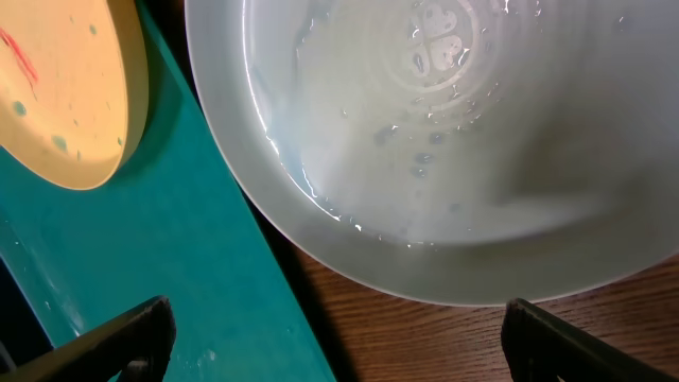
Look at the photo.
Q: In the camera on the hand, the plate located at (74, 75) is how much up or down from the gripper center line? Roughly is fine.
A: up 5 cm
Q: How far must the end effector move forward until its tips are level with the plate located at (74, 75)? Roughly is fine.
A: about 14 cm
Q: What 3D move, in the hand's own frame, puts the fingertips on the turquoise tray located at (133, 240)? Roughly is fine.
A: left 14 cm, down 6 cm and forward 13 cm
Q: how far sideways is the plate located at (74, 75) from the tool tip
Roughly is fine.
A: left 16 cm
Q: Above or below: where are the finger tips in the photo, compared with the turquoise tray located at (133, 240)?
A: below
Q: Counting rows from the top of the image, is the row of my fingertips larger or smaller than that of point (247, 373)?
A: smaller
